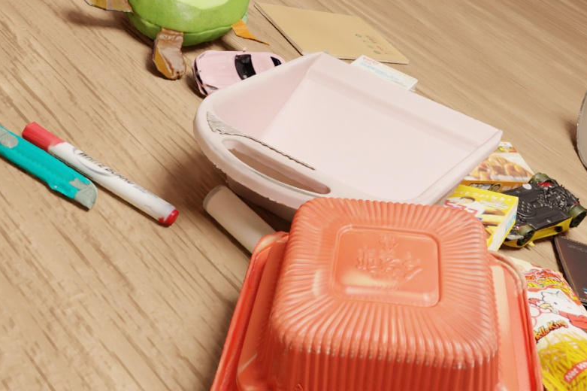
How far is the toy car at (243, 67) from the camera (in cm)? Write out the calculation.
Opposite edges: (199, 91), (280, 57)
Real size ≈ 9.8 cm
Apparent size = √((280 - 199)² + (91 - 57)²) = 88 px
Focal length ≈ 690 px
Depth = focal length · real size / apparent size = 690 · 9.8 / 88 = 76.8 cm
